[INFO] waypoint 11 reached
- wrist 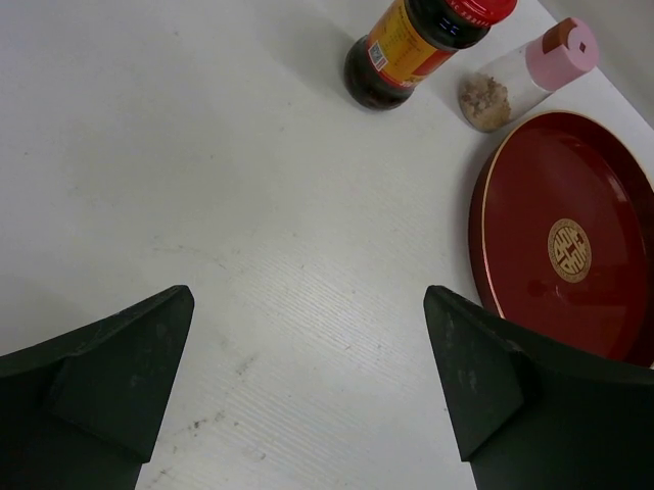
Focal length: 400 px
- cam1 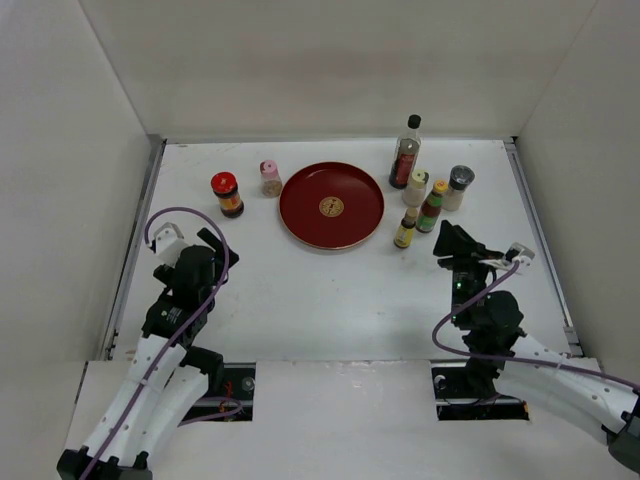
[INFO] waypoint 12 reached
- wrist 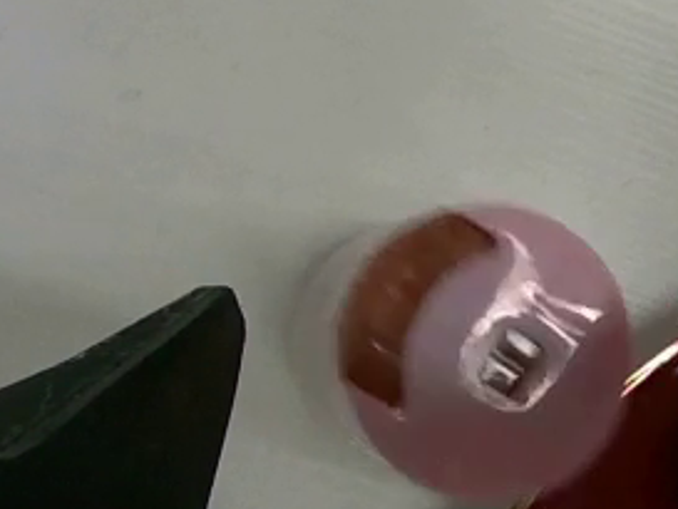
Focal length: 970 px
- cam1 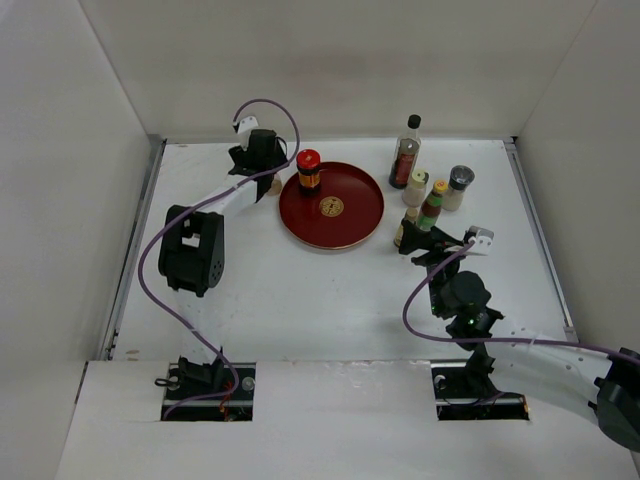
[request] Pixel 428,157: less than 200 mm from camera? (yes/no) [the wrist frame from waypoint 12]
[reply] No.
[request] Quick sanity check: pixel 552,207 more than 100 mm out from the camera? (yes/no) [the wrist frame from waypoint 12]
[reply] Yes.
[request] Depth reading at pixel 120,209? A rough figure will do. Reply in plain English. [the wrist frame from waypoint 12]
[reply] Its depth is about 255 mm.
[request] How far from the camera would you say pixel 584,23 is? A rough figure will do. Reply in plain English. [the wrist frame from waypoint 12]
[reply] It's 268 mm away.
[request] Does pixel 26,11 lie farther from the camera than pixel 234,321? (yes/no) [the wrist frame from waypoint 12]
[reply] Yes.
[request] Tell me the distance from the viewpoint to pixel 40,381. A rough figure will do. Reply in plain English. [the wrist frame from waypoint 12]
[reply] It's roughly 110 mm from the lens.
